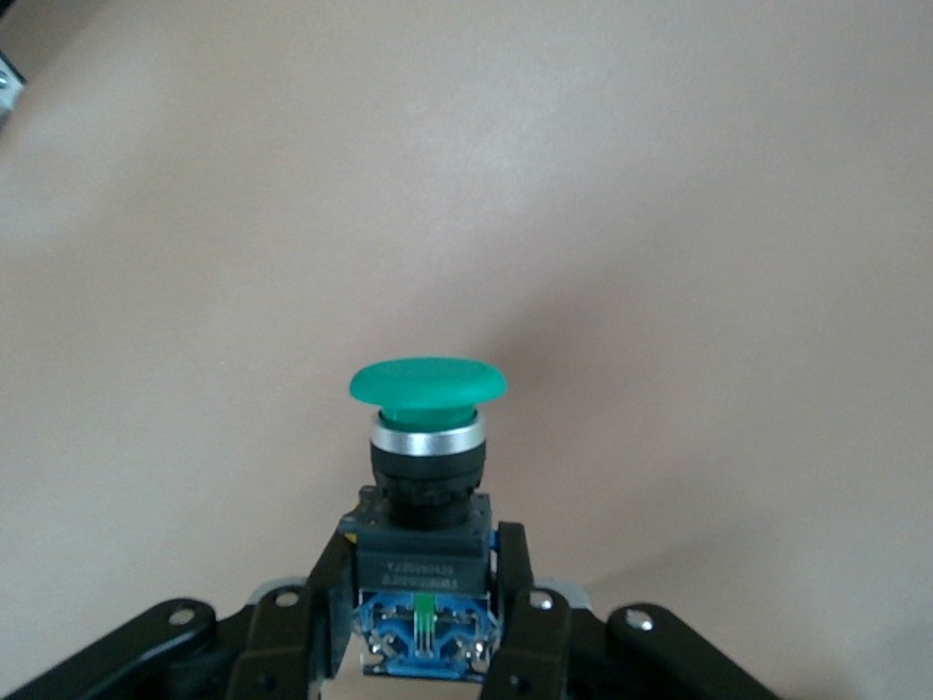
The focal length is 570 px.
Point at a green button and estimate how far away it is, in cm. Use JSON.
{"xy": [426, 394], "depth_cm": 13.9}
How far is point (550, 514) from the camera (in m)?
0.461
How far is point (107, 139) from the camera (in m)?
0.413
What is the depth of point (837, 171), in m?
0.391
